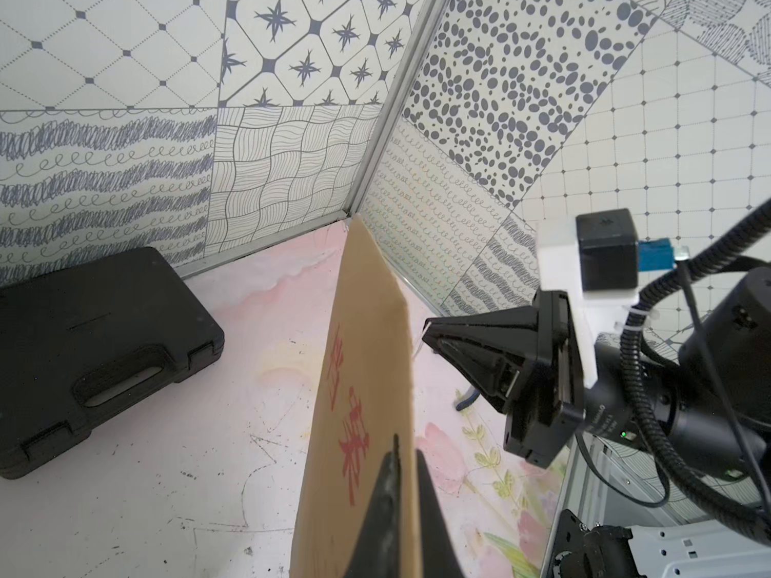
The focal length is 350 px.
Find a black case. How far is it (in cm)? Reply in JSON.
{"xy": [28, 347], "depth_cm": 37.4}
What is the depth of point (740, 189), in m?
0.50
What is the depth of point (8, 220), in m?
0.37
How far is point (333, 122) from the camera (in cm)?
66.9
